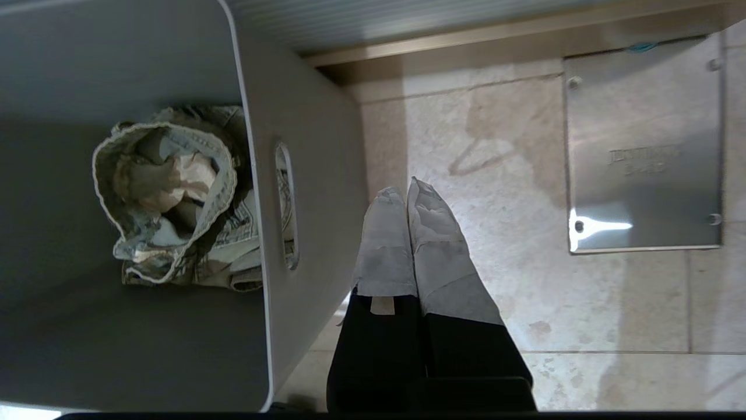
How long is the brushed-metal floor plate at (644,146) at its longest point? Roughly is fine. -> approx. 23 cm
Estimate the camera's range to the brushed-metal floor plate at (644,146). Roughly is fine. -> approx. 42 cm
